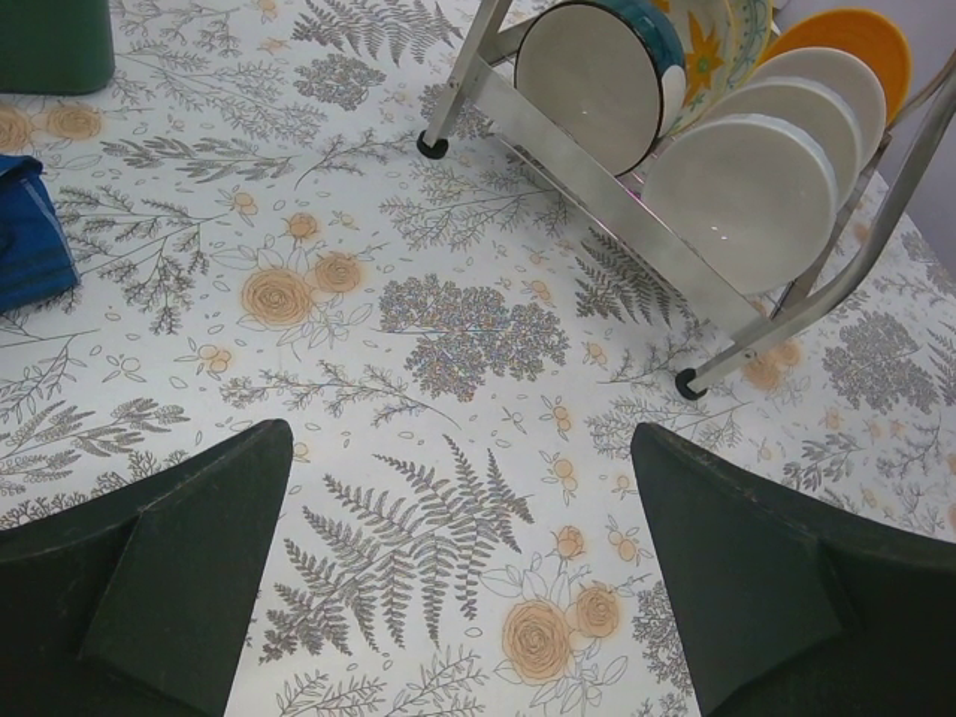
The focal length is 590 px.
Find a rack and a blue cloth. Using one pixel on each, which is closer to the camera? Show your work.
Rack: pixel (605, 197), depth ≈ 39.2 cm
Blue cloth: pixel (38, 269), depth ≈ 28.2 cm
Comparison: 28.2 < 39.2
Answer: blue cloth
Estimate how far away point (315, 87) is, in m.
0.424
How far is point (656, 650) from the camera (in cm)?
32.7
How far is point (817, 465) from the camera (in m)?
0.439
